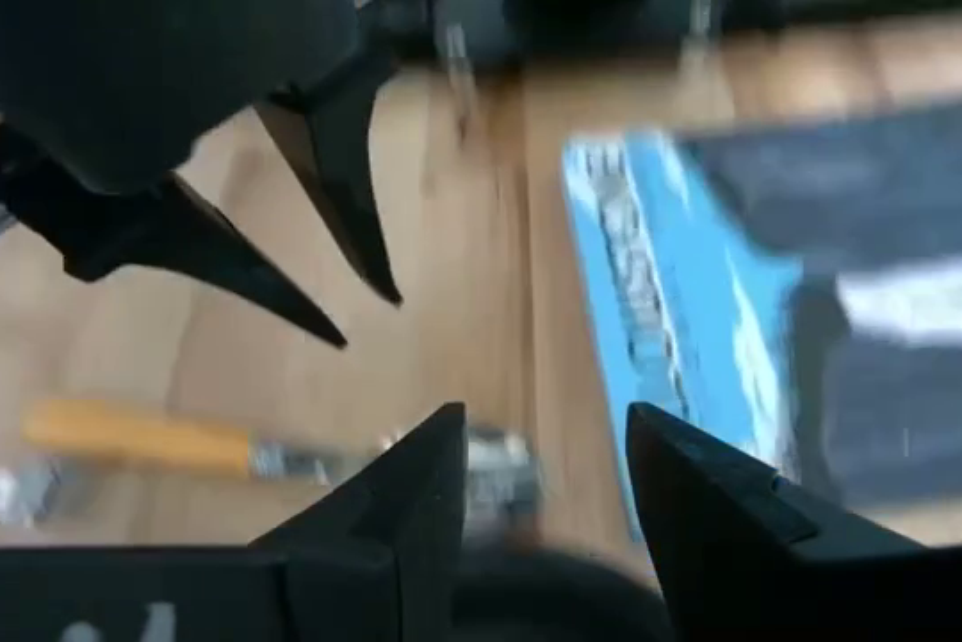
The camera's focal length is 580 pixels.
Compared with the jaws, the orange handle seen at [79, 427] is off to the left.
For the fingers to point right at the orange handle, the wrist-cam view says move down.
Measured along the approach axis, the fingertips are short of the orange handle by 8.8 centimetres.
